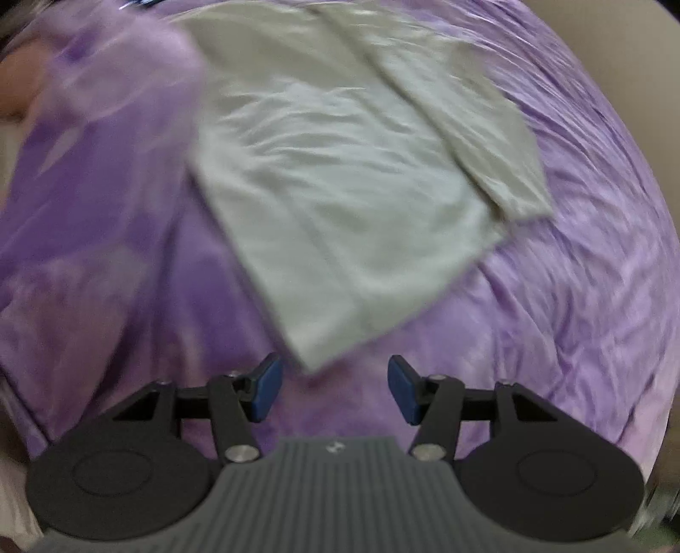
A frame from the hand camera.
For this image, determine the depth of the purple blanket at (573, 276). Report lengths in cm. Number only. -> 46.0
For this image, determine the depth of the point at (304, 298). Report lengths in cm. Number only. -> 20.1
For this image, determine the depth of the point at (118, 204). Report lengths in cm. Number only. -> 13.2
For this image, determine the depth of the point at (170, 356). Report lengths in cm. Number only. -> 17.1
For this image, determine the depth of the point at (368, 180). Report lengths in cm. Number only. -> 29.2
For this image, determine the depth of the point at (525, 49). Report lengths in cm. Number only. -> 59.4
